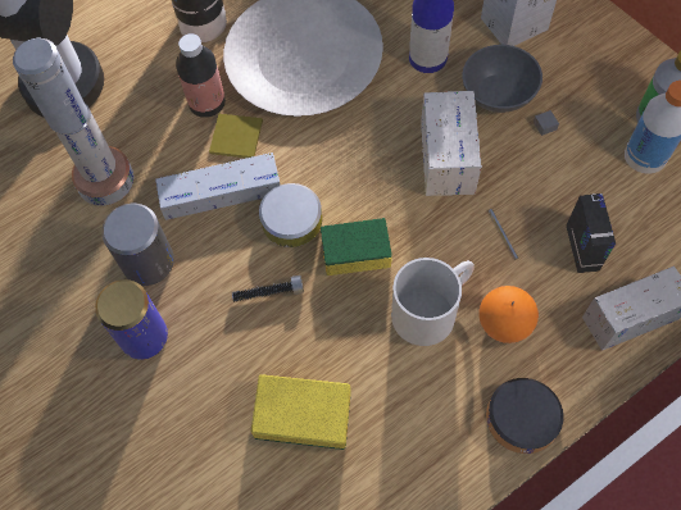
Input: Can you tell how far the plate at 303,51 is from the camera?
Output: Approx. 132cm.
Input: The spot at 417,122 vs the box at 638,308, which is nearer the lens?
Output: The box at 638,308.
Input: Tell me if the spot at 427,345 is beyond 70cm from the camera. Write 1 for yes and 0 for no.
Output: 1
